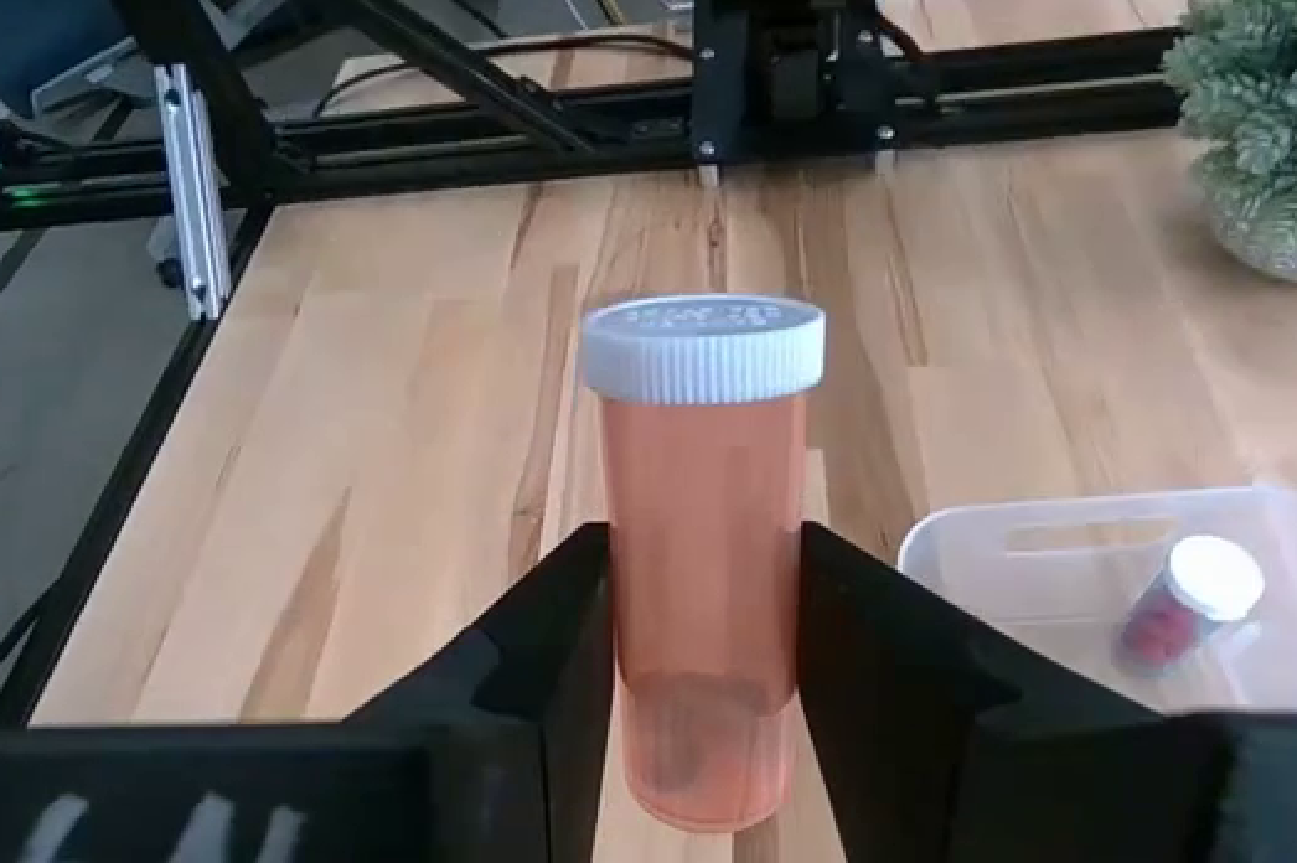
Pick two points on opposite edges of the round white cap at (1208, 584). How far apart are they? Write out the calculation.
Physical span ≈ 2.5 cm
Edges: (1195, 608), (1232, 544)
Apparent span = √((1232 - 1195)² + (608 - 544)²) = 74 px
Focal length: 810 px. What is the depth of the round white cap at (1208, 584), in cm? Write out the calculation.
Distance from the camera = focal length · physical span / apparent span = 810 · 2.5 / 74 = 27.4 cm
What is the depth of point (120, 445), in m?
0.438
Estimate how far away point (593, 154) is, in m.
0.513
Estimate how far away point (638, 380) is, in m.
0.086
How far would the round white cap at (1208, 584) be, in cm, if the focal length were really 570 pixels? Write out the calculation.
Distance from the camera = focal length · physical span / apparent span = 570 · 2.5 / 74 = 19.3 cm
